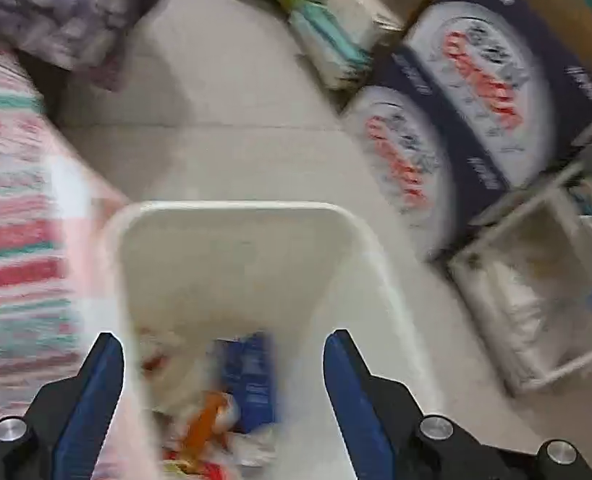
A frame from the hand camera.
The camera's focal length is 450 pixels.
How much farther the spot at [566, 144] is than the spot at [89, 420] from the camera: 21 in.
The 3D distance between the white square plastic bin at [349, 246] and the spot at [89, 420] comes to 13 in.
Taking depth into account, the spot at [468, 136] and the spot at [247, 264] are 21 in apart.
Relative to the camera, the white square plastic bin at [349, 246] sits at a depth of 15 in.
